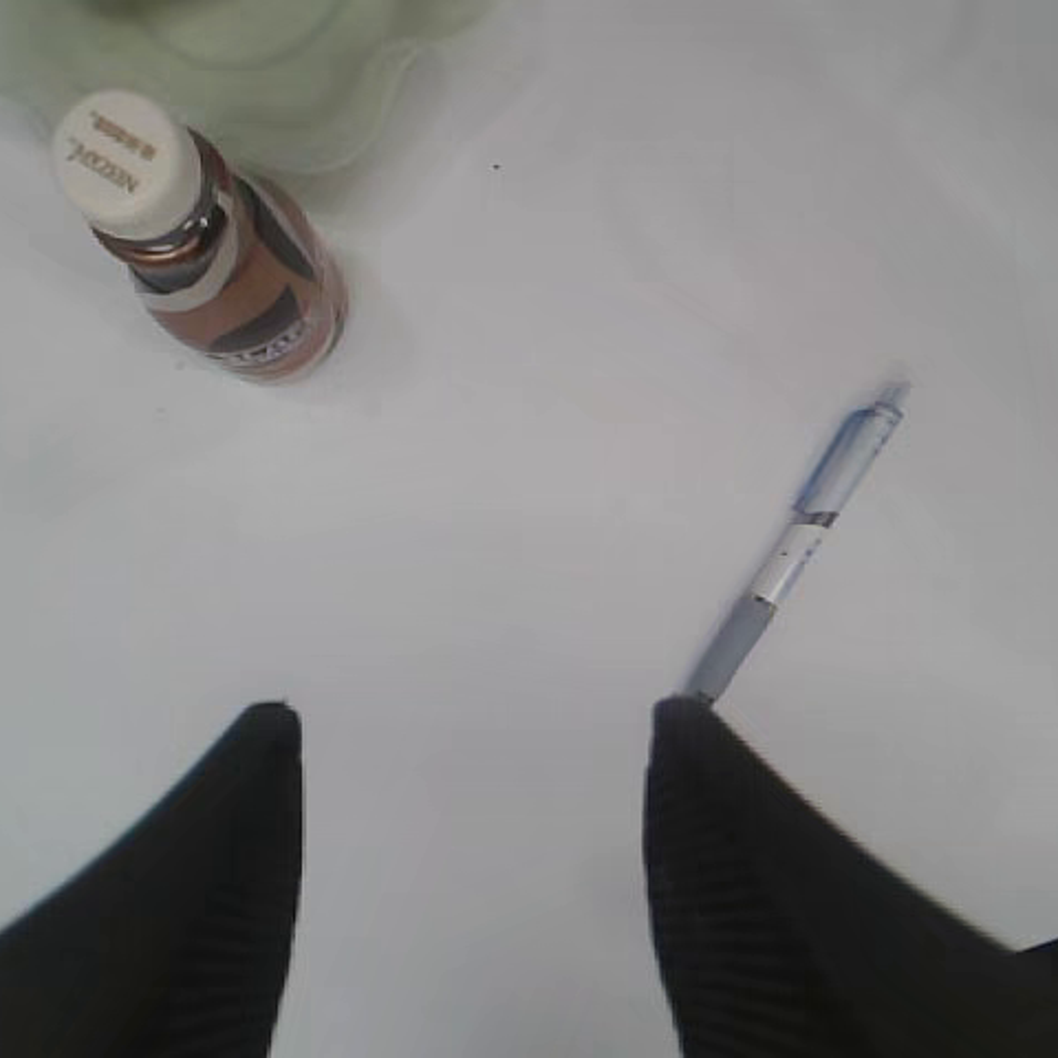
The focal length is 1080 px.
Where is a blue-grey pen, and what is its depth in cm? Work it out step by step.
Location: (865, 430)
Endpoints: (695, 696), (897, 383)
Size in the image = sqrt((897 - 695)**2 + (696 - 383)**2) = 373 px
Physical size ~ 13.6 cm
Depth = focal length * physical size / size in the image = 1080 * 13.6 / 373 = 39.4 cm
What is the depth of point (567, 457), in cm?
40.6
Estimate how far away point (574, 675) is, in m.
0.401
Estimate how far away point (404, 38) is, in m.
0.405
